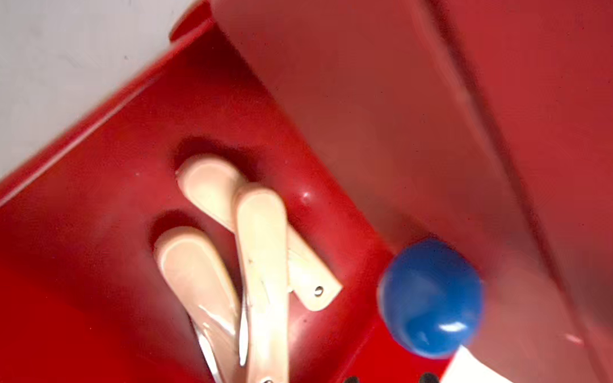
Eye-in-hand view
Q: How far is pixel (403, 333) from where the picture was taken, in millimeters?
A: 105 millimetres
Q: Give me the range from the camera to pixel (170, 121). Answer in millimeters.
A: 173 millimetres
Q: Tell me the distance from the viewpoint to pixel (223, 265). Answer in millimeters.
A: 182 millimetres
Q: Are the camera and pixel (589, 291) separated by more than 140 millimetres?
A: no
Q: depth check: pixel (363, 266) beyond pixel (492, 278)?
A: yes
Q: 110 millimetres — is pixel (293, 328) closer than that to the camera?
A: no
